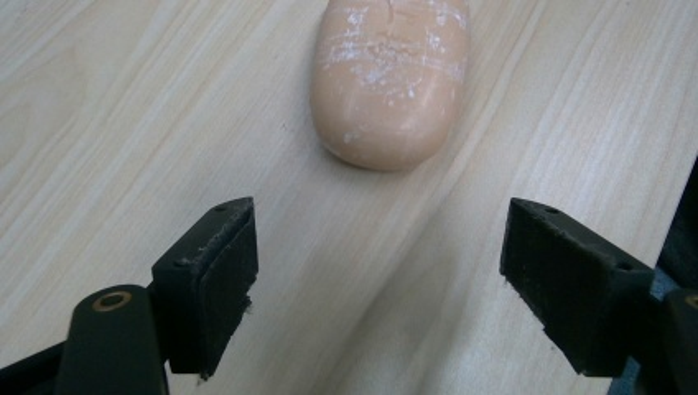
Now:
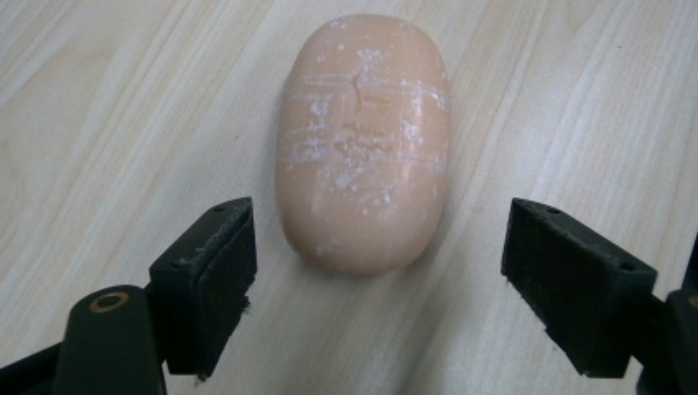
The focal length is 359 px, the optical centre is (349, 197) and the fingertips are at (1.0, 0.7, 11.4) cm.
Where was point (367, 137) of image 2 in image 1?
[396, 43]
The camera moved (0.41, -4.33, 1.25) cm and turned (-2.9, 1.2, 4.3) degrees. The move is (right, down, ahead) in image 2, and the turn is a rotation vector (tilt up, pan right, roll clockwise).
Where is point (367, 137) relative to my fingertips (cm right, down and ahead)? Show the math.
In image 1: (396, 43)
Lens distortion: small
Without the rotation = (396, 43) rotated by (2.9, -1.2, -4.3) degrees = (377, 18)
Disparity in y = 18 - 137 = -119 px
Pixels from centre = 18 - 197 = -179 px
Depth = (focal length * move down - pixels from centre * move ahead) / disparity = (359 * (-4.33) - (-179) * 1.25) / (-119) = (-1554.47 - (-223.75)) / (-119) = -1330.72 / (-119) = 11.2 cm
Right of the camera = (x - centre x) * depth / focal length = (367 - 349) * 11.2 / 359 = 0.6 cm
Down from the camera = (y - centre y) * depth / focal length = (137 - 197) * 11.2 / 359 = -1.9 cm
From the fingertips = (right, down, depth) - fingertips = (0.6, -1.9, 11.2) - (1.0, 0.7, 11.4) = (-0.4, -2.6, -0.2) cm
Between the fingers? no
